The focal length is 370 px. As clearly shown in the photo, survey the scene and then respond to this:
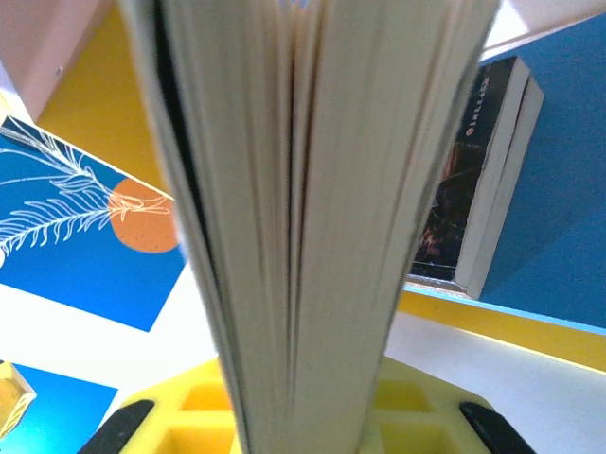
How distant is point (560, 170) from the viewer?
0.206 metres

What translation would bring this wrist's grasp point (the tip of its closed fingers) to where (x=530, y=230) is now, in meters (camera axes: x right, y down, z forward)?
(0.126, -0.032, 0.111)

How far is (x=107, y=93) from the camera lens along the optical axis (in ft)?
0.966

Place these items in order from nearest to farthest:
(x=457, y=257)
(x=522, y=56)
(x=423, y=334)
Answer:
(x=457, y=257) < (x=522, y=56) < (x=423, y=334)

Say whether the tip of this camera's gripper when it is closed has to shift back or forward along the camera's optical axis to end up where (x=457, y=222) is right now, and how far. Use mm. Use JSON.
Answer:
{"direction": "forward", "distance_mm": 114}

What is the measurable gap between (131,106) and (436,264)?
0.865 feet

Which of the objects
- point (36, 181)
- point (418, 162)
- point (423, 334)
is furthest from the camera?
point (36, 181)

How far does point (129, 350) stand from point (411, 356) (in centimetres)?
58.9

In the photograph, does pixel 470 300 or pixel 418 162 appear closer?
pixel 418 162

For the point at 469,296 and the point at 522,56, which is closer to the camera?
the point at 469,296

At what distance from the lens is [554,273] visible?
185 millimetres

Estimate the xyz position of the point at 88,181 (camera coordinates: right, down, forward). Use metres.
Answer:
(-0.389, -0.084, 0.675)

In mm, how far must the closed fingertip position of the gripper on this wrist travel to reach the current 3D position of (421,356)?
332

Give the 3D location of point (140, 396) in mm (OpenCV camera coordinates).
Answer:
(-28, 30, 65)

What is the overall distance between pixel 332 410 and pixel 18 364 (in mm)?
822

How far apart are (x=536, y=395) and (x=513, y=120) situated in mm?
215

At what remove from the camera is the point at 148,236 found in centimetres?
73.3

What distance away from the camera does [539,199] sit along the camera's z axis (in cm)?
20.9

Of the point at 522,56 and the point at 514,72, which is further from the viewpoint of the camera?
the point at 522,56

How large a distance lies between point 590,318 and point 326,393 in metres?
0.167

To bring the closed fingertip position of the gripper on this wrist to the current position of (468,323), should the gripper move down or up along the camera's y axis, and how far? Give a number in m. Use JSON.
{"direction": "down", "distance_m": 0.058}

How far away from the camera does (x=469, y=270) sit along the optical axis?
205mm

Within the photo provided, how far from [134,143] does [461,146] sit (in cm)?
24.9

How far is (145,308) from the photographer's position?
29.36 inches

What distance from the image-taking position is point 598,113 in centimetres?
20.3

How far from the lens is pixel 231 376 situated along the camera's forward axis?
2.09 inches

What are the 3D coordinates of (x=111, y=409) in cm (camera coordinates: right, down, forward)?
(-38.2, 36.7, 74.1)
